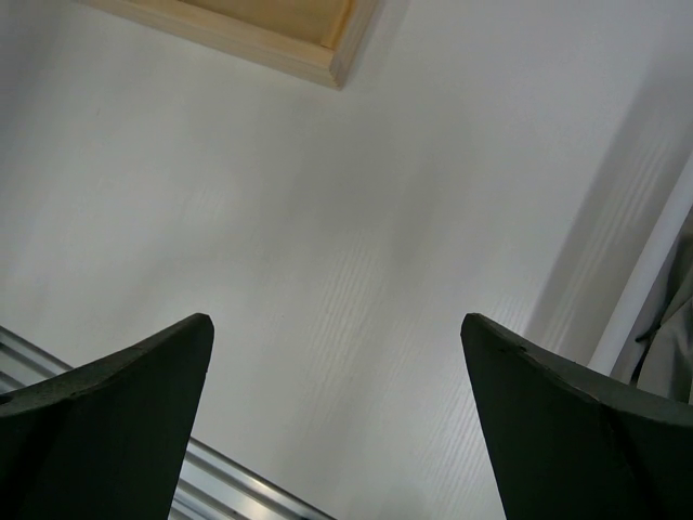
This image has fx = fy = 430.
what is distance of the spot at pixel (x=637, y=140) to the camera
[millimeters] Approximately 362 mm
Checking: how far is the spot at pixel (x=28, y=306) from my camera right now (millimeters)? Approximately 487 mm
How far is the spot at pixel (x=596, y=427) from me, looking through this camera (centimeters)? Approximately 7.2 cm
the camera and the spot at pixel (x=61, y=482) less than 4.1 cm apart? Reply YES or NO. NO
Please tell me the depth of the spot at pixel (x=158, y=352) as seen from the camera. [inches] Approximately 4.2 in
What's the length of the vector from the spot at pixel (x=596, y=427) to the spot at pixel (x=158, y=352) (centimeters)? Approximately 9.7 cm
